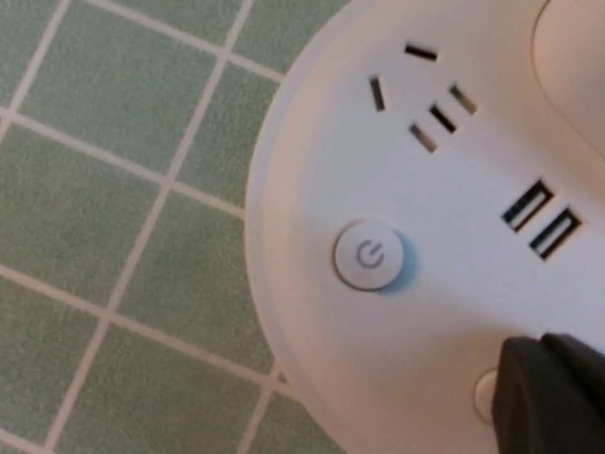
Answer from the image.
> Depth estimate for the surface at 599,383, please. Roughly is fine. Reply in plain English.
The camera is separated from the surface at 599,383 by 8 cm.
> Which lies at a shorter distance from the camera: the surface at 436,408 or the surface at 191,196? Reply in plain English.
Of the surface at 191,196 and the surface at 436,408, the one nearer the lens is the surface at 436,408.
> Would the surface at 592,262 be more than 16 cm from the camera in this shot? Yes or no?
no
